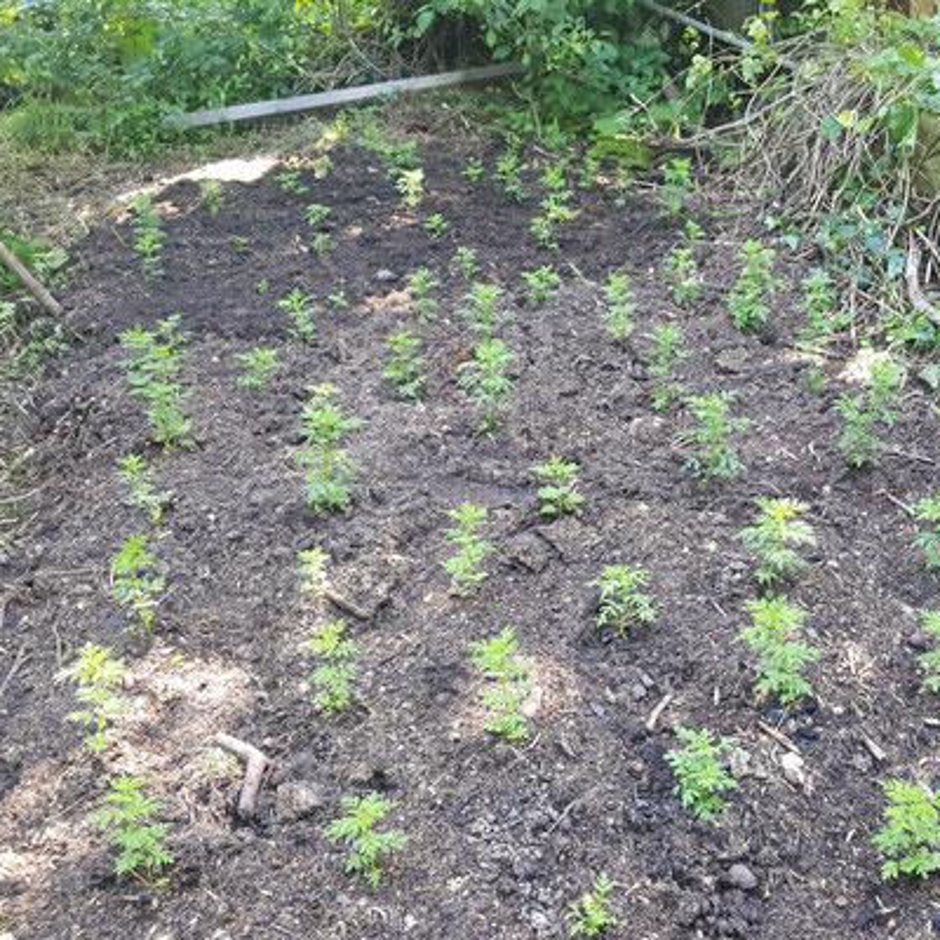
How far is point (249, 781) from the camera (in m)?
2.734
